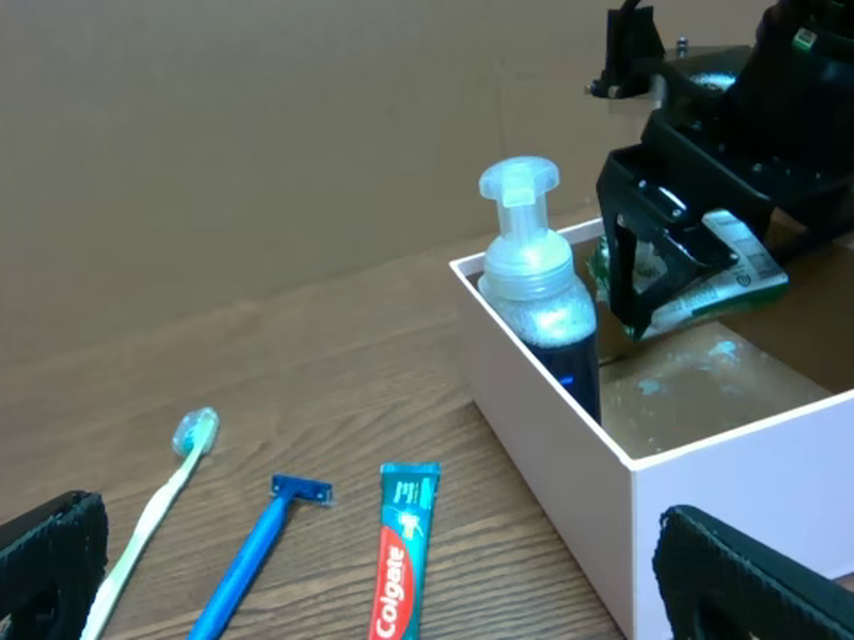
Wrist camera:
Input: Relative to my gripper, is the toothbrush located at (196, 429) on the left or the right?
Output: Left
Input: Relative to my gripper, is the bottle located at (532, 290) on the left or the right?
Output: Right
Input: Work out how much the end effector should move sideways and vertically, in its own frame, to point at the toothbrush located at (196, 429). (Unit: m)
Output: Left 0.131 m, then down 0.179 m
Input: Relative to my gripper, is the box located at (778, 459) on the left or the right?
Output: Right
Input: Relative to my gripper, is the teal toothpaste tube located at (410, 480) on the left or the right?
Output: Right
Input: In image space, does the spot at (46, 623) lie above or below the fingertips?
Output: Below
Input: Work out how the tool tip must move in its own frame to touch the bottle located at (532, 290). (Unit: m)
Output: Right 0.072 m, then down 0.033 m, then forward 0.178 m
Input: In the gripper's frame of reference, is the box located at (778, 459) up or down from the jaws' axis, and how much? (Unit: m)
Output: Down 0.055 m
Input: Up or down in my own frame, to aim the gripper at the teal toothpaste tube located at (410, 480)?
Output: Down
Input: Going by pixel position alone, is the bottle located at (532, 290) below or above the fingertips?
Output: Above
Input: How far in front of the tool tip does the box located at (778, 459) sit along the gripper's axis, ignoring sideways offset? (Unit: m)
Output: About 0.083 m
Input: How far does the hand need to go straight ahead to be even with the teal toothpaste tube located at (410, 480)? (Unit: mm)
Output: About 187 mm
